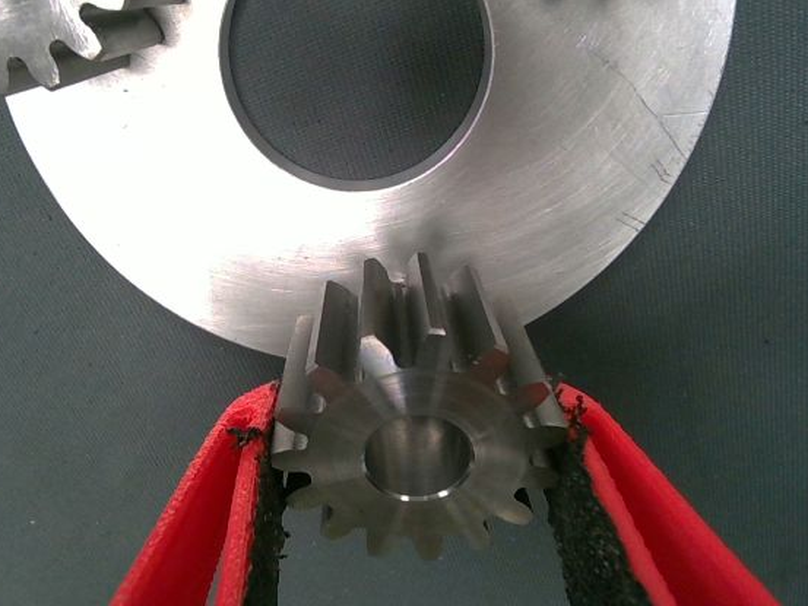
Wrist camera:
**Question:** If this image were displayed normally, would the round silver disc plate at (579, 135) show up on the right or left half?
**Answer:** right

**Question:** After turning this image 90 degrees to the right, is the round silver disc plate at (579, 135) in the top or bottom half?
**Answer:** bottom

